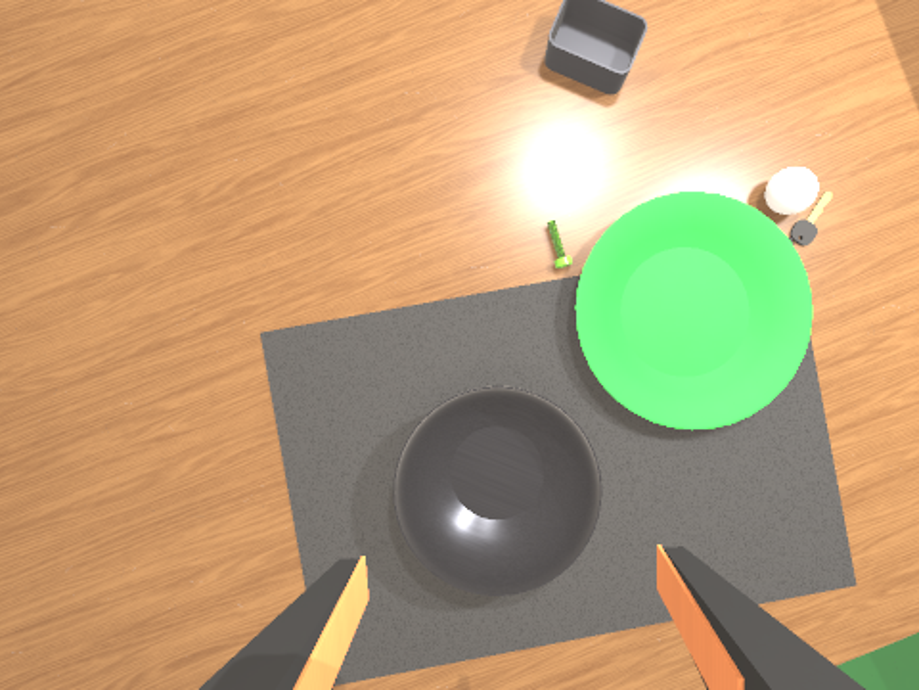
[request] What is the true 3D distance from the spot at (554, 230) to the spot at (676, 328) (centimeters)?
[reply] About 14.1 centimetres
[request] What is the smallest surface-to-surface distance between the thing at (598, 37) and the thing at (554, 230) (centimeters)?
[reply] About 12.8 centimetres
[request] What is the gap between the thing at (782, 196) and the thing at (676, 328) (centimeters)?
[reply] About 1.5 centimetres
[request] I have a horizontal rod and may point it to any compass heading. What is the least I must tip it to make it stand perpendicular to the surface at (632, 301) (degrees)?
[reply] About 90°
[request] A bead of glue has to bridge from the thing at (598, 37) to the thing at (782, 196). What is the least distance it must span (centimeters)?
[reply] About 15.6 centimetres
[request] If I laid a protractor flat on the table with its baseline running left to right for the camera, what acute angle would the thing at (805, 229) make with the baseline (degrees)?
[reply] About 56°
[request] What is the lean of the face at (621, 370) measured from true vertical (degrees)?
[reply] About 63°
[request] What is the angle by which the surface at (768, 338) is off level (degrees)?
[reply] About 26°
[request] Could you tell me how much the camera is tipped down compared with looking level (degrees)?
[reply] About 86°
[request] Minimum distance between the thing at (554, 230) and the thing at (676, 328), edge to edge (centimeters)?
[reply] About 1.6 centimetres
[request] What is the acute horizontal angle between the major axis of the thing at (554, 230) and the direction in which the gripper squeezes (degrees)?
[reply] About 76°
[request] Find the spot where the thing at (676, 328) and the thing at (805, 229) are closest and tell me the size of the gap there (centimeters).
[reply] About 3.0 centimetres
